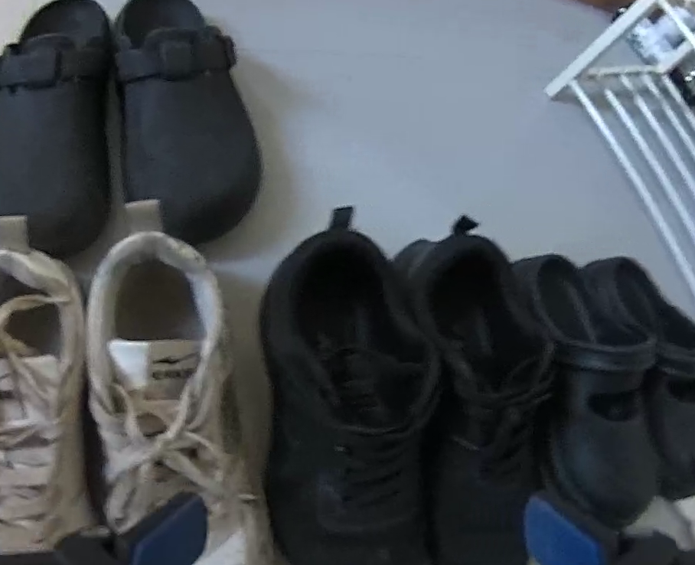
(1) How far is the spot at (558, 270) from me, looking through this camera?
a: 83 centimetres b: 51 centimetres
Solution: b: 51 centimetres
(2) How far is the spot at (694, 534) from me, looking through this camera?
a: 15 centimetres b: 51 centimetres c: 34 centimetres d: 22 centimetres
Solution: b: 51 centimetres
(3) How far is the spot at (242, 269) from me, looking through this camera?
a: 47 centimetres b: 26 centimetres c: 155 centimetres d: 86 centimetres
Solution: a: 47 centimetres
